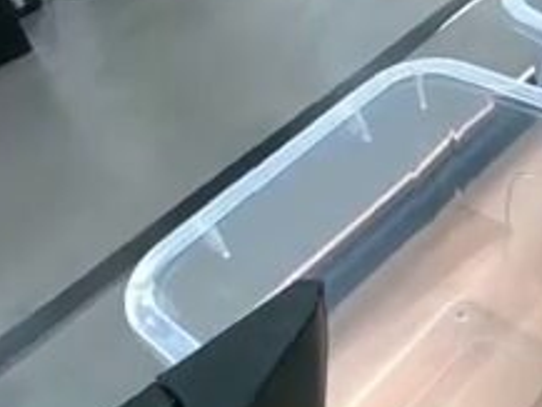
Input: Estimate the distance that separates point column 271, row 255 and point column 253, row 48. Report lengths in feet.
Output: About 7 ft, straight-line.
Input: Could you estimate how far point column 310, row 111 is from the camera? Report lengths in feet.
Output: Somewhere near 7 ft.
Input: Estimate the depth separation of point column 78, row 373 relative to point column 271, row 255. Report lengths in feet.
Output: Depth difference is 4 ft.
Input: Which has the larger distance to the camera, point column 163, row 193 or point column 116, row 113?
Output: The more distant is point column 116, row 113.
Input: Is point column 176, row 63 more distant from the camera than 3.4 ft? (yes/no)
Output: Yes.
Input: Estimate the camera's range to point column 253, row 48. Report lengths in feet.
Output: It's about 8 ft away.
